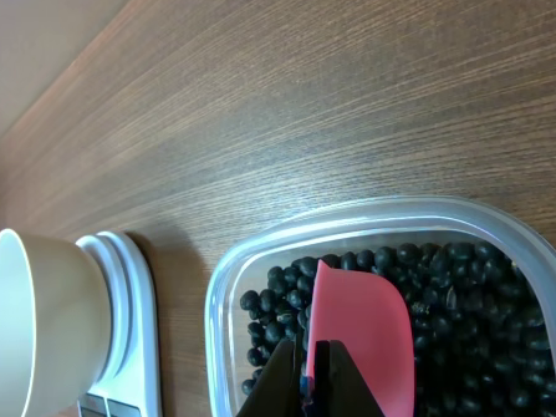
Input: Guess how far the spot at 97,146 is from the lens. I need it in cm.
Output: 49.5 cm
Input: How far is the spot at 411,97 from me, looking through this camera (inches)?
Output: 8.2 in
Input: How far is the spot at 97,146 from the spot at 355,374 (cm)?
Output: 48.9 cm
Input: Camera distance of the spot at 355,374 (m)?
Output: 0.073 m
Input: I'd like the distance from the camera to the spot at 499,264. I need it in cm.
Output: 14.2 cm
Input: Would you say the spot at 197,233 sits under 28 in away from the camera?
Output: Yes
